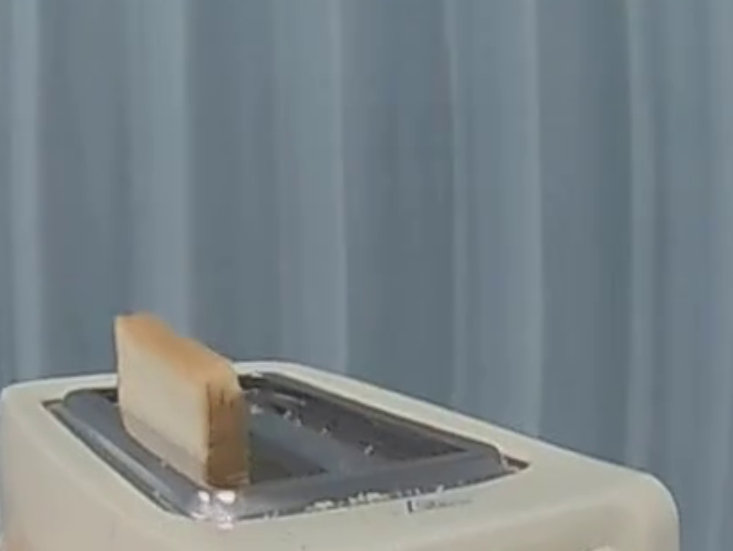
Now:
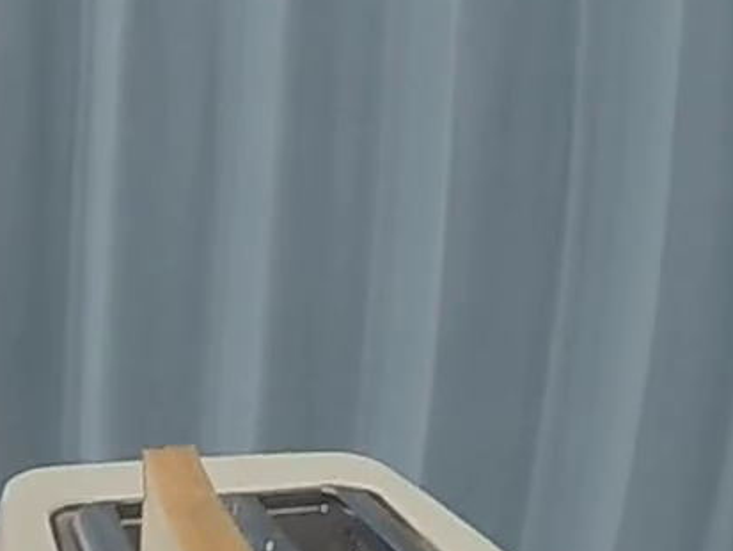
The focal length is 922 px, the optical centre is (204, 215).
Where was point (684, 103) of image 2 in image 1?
[548, 114]
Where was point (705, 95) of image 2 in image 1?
[566, 104]
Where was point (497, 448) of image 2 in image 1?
hidden
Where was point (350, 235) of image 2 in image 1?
[261, 265]
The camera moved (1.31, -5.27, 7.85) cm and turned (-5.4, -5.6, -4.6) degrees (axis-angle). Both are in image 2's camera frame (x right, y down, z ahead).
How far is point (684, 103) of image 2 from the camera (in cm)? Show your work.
Match in image 1: (548, 114)
Lens distortion: too large to triangulate
Depth by eye ≈ 76.6 cm
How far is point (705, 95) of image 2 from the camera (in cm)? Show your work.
Match in image 1: (566, 104)
Lens distortion: too large to triangulate
Depth by eye ≈ 76.5 cm
